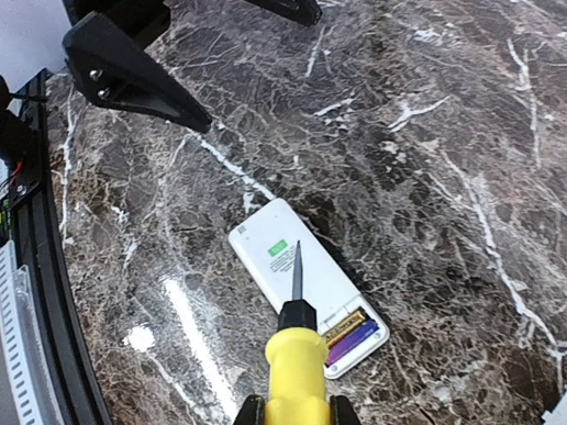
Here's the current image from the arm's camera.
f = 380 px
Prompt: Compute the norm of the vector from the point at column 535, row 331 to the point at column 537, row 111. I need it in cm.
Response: 20.2

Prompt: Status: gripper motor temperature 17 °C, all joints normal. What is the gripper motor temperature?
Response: 17 °C

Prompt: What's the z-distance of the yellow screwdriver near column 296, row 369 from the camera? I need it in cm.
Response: 9.3

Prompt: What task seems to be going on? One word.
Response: Repair

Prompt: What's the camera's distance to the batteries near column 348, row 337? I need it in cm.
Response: 24.1

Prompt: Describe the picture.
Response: A yellow tool with a thin metal tip points at a white device with an open battery compartment on a brown marble-patterned surface, with black gripper parts nearby.

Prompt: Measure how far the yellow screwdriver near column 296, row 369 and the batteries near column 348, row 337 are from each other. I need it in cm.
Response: 15.9

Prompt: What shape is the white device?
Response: It is a long rectangle with rounded corners.

